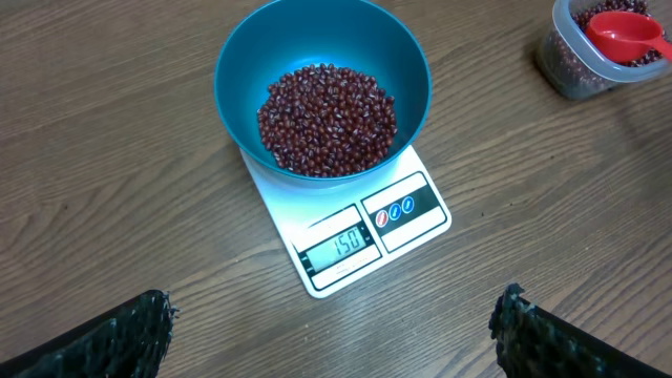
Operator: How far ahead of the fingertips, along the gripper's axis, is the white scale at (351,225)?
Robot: 20 centimetres
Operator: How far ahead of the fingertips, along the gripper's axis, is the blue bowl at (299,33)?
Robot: 28 centimetres
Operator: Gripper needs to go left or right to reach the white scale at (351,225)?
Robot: right
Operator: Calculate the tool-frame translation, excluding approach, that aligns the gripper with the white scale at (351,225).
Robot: 1 centimetre right and 10 centimetres down
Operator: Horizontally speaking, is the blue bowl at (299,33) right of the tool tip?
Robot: no
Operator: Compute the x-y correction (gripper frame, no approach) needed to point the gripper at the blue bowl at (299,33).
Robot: 3 centimetres left, 6 centimetres up
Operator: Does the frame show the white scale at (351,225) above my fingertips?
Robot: yes
